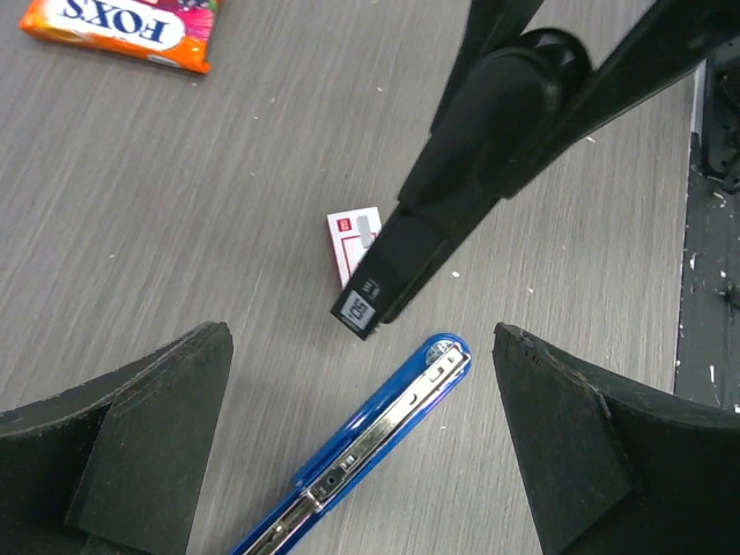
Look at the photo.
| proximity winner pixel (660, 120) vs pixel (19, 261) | Pixel (19, 261). |
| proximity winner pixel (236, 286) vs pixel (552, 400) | Pixel (552, 400). |
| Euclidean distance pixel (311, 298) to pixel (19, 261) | 20.4cm. |
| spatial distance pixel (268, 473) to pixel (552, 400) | 24.4cm. |
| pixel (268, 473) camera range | 29.8cm. |
